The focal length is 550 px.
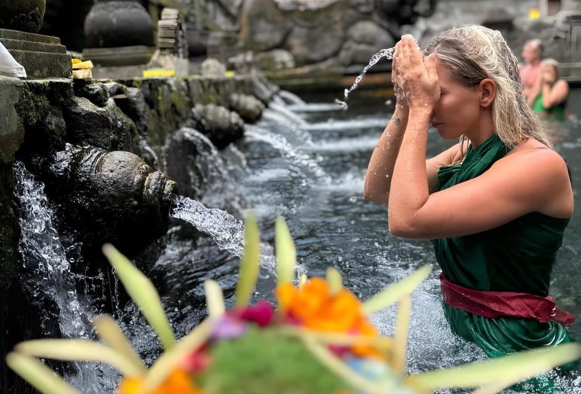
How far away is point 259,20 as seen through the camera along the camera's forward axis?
20109mm

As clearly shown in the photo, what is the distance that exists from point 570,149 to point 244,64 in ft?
31.5

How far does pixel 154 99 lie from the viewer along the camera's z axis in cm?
455

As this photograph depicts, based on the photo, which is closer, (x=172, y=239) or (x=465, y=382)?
(x=465, y=382)

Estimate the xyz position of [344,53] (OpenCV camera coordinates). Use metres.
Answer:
(1.93, -5.17, 19.80)

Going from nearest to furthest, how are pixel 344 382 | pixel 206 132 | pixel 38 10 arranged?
pixel 344 382 → pixel 38 10 → pixel 206 132

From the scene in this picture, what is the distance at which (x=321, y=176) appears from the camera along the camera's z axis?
19.5 ft

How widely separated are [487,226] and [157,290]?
1.98m

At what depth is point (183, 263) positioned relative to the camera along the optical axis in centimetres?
355

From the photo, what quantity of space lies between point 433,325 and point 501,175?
2.55 ft

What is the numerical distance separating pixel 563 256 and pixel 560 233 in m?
2.01

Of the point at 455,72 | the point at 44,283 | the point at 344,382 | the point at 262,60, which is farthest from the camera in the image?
the point at 262,60

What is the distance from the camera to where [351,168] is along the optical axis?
6340 millimetres

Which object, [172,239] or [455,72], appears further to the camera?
[172,239]

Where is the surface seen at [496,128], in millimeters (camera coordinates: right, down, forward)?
(668, -223, 1788)

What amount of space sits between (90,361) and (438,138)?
23.1 feet

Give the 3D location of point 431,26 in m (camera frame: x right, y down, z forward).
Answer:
(5.19, -6.29, 20.27)

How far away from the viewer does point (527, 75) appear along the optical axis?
362 inches

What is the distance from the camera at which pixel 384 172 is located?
2.13m

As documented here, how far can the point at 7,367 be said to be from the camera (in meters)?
1.90

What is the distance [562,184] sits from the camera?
5.59 ft

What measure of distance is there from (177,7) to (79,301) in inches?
421
